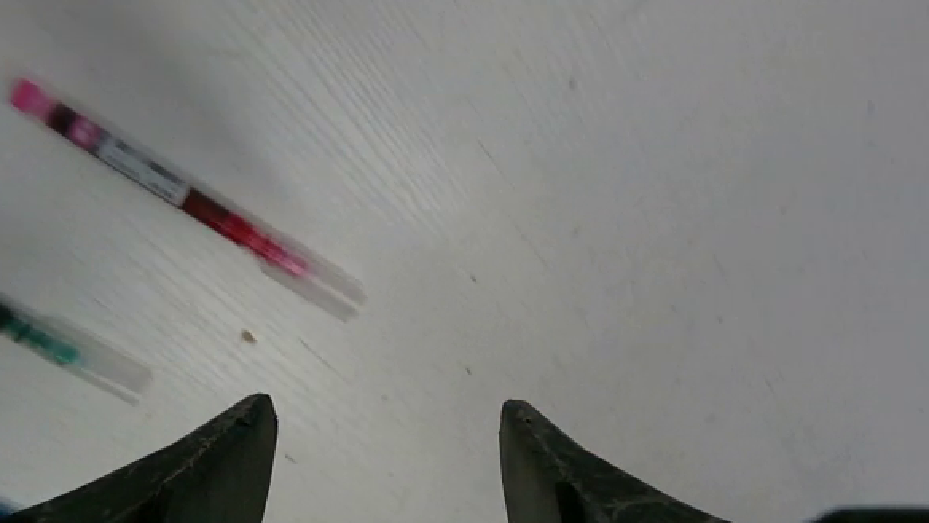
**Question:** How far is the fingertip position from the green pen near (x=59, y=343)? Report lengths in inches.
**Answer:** Around 6.2 inches, I'd say.

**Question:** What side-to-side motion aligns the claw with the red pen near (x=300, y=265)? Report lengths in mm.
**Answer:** Estimate: 39 millimetres to the left.

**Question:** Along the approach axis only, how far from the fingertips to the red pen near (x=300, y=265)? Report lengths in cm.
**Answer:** I'd say 10.3 centimetres.

